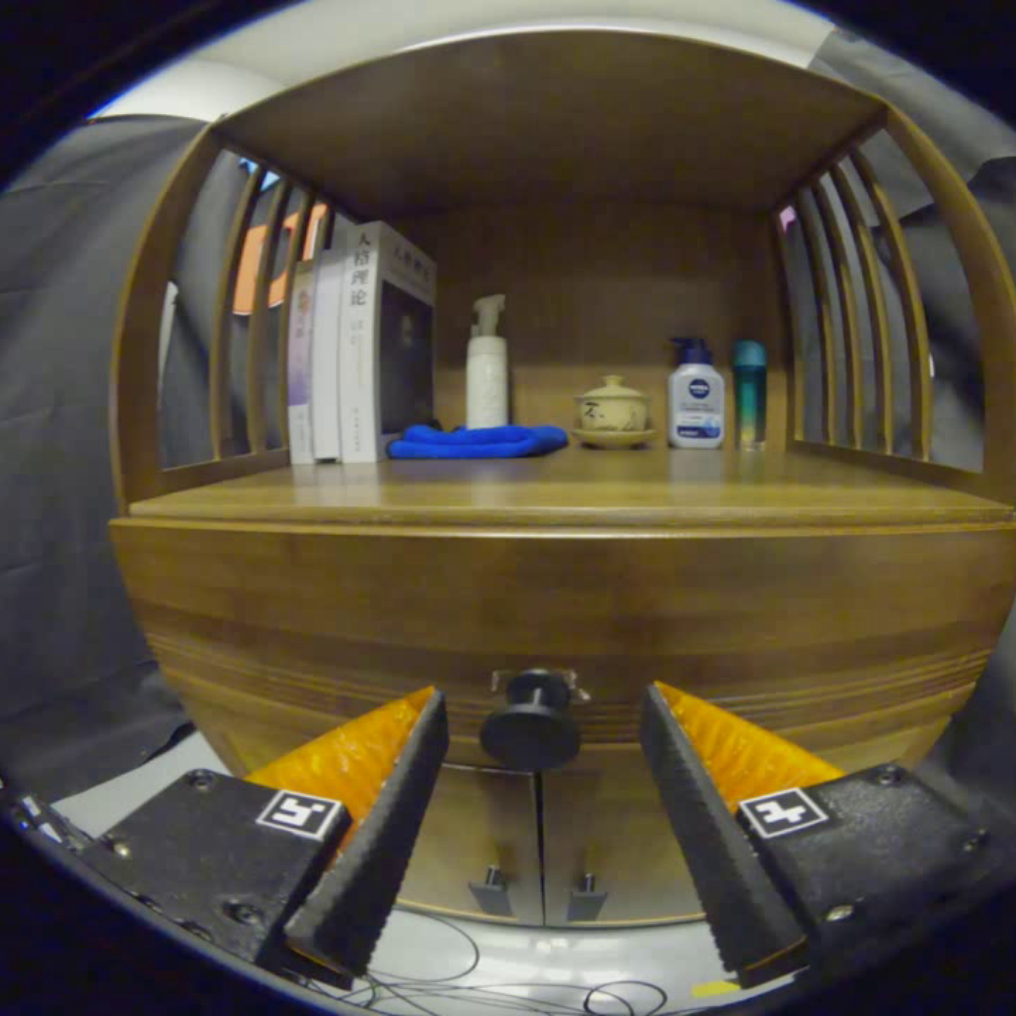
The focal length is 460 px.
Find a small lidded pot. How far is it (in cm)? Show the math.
Location: (611, 411)
Endpoints: (577, 412), (649, 412)
Apparent span = 649 - 577 = 72 px
Physical span ≈ 7.0 cm
Depth = focal length · physical span / apparent span = 460 · 7.0 / 72 = 44.7 cm
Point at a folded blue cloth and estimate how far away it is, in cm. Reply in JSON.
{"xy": [476, 442], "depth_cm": 38.4}
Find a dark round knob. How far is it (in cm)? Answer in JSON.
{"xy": [532, 724], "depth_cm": 14.7}
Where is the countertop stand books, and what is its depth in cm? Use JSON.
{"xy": [363, 347], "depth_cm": 35.0}
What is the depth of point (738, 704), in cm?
18.5
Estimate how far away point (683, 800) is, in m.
0.090
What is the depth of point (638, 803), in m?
0.202
